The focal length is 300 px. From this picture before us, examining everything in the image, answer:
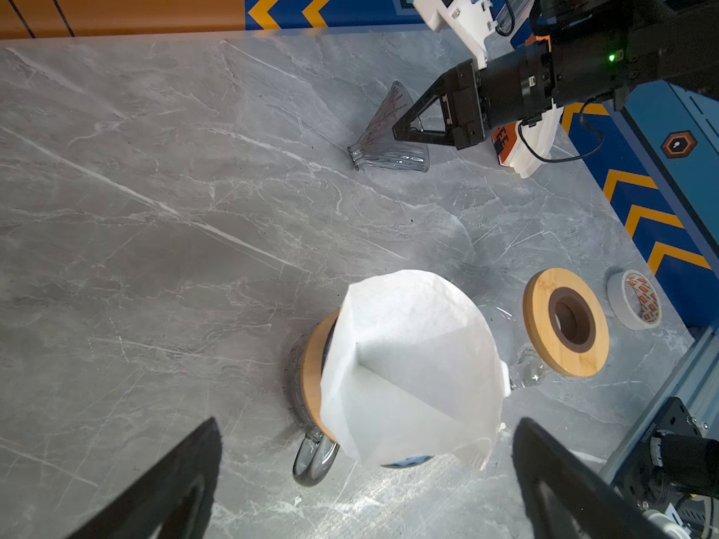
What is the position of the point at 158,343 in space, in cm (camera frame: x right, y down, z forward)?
(-18.4, 6.4, 28.5)

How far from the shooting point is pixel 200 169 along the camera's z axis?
34.4cm

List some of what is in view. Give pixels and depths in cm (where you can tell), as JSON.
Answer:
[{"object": "filter", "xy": [415, 368], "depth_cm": 21.2}, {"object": "wood-collared jug", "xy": [313, 373]}]

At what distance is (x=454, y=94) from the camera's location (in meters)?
0.28

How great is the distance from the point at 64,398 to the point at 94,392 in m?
0.02

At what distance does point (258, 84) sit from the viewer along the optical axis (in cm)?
40.0

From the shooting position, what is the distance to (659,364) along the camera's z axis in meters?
0.49

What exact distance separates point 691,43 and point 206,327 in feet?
1.40

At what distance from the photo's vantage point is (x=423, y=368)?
0.21m

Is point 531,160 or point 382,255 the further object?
point 531,160

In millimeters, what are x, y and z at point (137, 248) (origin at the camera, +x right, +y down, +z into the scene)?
(-216, -19, 302)

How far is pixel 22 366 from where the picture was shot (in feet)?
0.83

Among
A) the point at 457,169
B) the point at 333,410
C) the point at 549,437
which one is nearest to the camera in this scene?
the point at 549,437

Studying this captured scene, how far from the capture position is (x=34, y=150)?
0.980 feet

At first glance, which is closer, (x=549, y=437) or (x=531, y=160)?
(x=549, y=437)

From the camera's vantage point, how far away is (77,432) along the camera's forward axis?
0.25 metres

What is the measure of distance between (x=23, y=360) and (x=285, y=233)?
236mm

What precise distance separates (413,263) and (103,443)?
342mm
